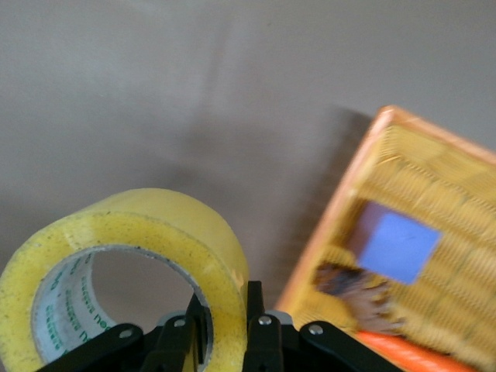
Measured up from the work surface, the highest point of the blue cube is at 6 cm.
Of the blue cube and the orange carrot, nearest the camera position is the blue cube.
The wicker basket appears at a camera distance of 34 cm.
